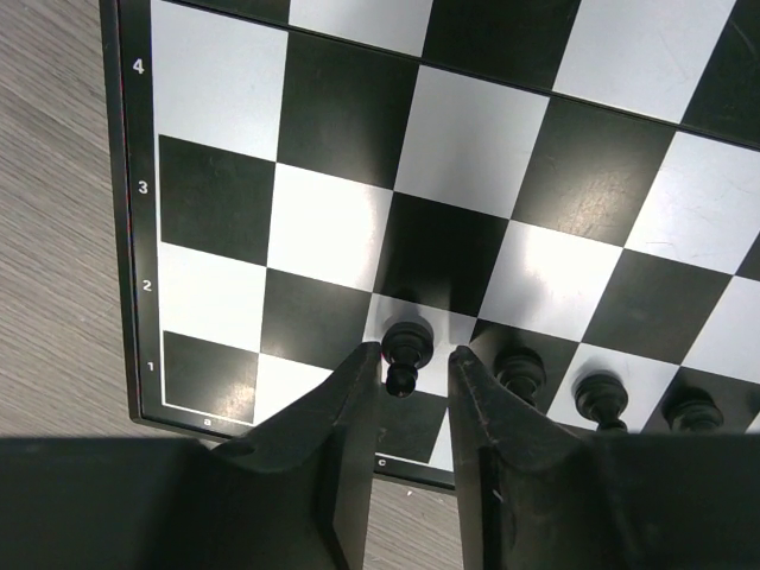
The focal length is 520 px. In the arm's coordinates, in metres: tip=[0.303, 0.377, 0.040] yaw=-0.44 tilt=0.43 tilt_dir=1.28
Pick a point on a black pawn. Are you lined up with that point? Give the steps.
Black pawn: pixel (405, 344)
Going straight down, the gripper lands at: (410, 353)
Error right in the image ≈ -0.002 m
Error up in the image ≈ 0.001 m
Image right, in the arm's axes = (cos(yaw), sin(yaw)) = (cos(-0.44), sin(-0.44)) = (0.905, -0.426)
Image up, in the arm's axes = (-sin(yaw), cos(yaw)) = (0.426, 0.905)
Move = error right * image right + error up * image up = -0.002 * (0.905, -0.426) + 0.001 * (0.426, 0.905) = (-0.001, 0.002) m
New position = tip + move = (0.303, 0.377) + (-0.001, 0.002) = (0.302, 0.379) m
Distance to move = sqrt((-0.001)^2 + 0.002^2) = 0.002 m
Lined up (within 0.02 m)? 0.002 < 0.02, so yes
